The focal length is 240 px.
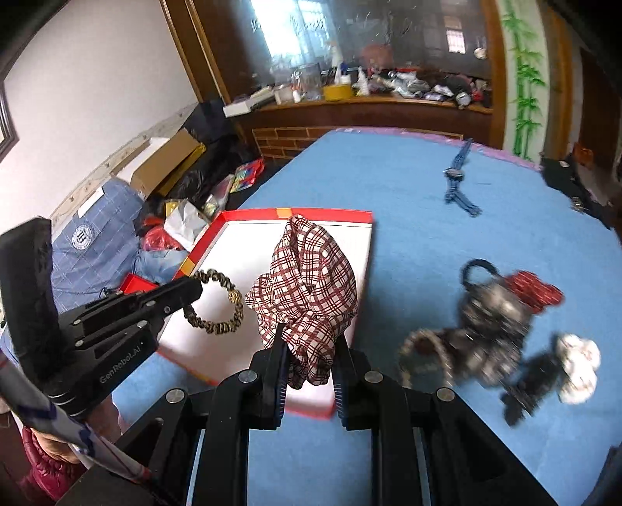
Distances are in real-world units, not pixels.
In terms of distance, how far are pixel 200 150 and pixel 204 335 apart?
100.3cm

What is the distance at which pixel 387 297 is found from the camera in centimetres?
25.8

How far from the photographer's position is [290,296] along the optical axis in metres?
0.110

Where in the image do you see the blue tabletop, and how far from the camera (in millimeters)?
(428, 234), 304 millimeters

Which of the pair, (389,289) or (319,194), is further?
(319,194)

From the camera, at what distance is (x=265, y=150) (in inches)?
44.55

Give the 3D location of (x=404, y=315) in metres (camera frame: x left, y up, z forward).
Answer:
(-0.105, -0.050, 0.239)

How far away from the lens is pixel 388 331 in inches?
9.11

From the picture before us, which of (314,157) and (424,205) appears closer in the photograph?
(424,205)

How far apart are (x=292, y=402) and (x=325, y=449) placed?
5.7 centimetres

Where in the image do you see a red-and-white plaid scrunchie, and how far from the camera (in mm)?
(311, 280), 106 mm

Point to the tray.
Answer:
[311, 212]

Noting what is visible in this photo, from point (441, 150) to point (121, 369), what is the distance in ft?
2.123

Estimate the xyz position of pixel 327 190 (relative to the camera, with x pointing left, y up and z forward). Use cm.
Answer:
(-3.7, 14.6, 42.8)

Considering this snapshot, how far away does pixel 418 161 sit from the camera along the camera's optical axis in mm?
435

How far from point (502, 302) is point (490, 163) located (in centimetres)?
44.0

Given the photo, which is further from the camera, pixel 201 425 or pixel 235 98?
pixel 235 98

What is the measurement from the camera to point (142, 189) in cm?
82.2

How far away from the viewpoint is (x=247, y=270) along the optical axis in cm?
32.4

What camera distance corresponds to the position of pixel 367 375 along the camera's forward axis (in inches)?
3.07
